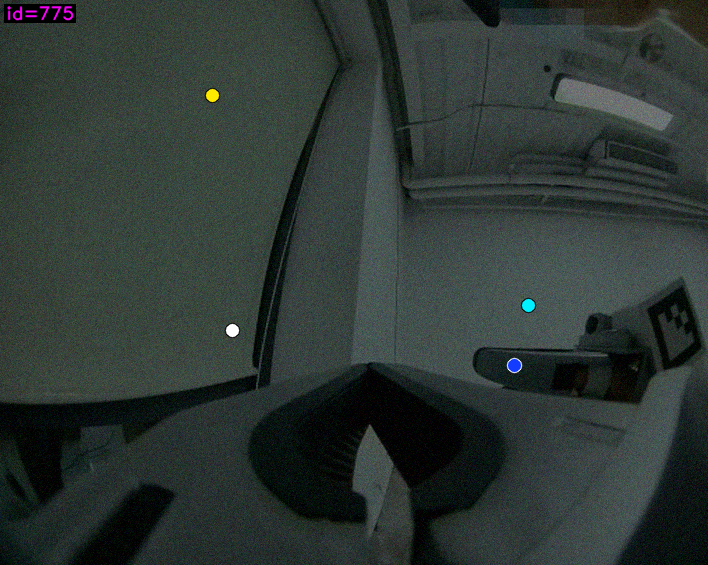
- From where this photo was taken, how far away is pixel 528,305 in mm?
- ~1527 millimetres
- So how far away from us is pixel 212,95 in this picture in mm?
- ~279 millimetres
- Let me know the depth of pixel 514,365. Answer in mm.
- ~126 millimetres
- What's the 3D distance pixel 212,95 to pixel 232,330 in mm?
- ~503 millimetres
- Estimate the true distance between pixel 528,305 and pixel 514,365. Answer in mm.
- ~1998 millimetres
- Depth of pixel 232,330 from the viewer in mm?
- ~432 millimetres
